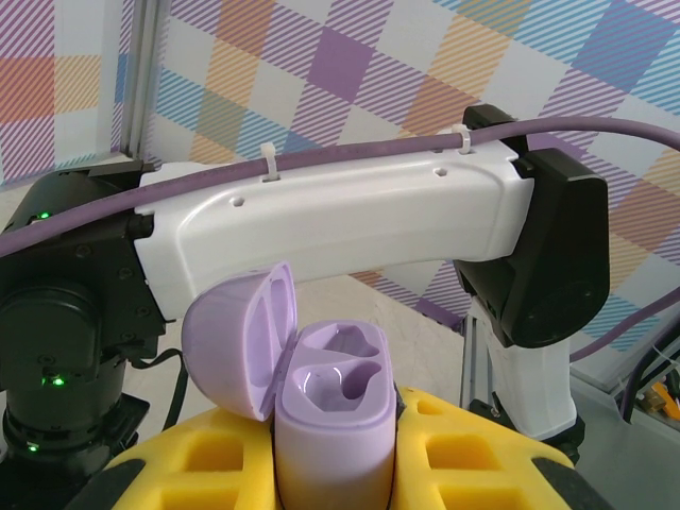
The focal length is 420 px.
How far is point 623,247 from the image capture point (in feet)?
2.144

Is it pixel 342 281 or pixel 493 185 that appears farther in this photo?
pixel 342 281

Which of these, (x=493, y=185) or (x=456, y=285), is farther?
(x=456, y=285)

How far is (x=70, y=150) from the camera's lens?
2.319 feet

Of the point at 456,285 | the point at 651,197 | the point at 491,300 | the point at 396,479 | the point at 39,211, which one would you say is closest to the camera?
the point at 396,479

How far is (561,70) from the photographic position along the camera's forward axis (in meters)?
0.579

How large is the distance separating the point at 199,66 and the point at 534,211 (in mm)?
711

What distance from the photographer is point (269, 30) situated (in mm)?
676

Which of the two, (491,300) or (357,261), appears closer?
(357,261)

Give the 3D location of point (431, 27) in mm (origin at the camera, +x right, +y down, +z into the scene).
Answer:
(143, -335, 604)

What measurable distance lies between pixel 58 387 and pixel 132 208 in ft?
0.344

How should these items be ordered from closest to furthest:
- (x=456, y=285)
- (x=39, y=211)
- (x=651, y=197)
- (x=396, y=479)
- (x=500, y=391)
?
(x=396, y=479), (x=39, y=211), (x=500, y=391), (x=651, y=197), (x=456, y=285)

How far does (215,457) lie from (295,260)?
0.128m

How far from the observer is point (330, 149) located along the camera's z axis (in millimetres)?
198

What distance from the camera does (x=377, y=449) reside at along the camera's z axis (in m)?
0.063

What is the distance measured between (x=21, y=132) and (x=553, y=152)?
709 mm

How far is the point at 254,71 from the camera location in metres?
0.713

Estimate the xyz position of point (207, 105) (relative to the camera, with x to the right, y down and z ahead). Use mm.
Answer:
(-233, -278, 766)

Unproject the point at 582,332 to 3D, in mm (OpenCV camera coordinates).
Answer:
(441, 134, 733)

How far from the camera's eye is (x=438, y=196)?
19.0 cm

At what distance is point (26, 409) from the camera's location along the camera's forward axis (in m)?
0.212

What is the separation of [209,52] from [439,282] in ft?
1.897
